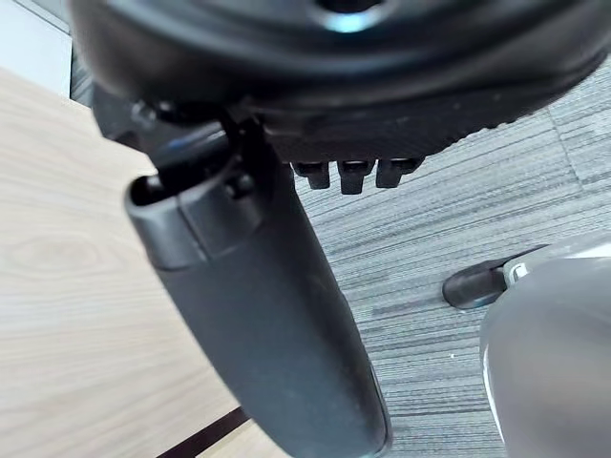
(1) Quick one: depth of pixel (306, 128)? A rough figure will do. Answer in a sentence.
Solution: I'd estimate 6 centimetres.
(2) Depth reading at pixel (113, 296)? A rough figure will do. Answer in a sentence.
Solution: It's 32 centimetres away.
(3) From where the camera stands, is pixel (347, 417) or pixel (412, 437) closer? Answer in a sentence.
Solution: The nearer one is pixel (347, 417).
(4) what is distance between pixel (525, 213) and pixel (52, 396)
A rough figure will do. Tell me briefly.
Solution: 68 centimetres or so.
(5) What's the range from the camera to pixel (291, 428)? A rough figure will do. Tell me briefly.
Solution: About 6 centimetres.
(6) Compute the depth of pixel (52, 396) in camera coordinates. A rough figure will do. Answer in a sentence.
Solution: The depth is 25 centimetres.
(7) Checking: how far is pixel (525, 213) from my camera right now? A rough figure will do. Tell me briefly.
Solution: Around 50 centimetres.
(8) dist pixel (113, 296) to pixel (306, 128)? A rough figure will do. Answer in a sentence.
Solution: It comes to 36 centimetres.
